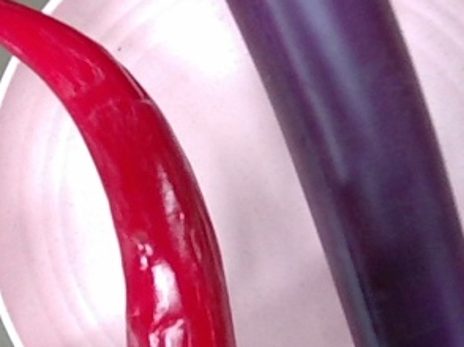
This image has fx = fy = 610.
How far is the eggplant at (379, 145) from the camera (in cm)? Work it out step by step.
Physical span: about 3.4 cm
Edges: (299, 175), (431, 126)
Span in pixels = sqrt((431 - 299)^2 + (175 - 126)^2) = 141 px
Depth = focal length * physical span / span in pixels = 610 * 3.4 / 141 = 14.7 cm
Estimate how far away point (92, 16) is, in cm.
20.1
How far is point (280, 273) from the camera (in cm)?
21.3
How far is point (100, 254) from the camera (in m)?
0.223
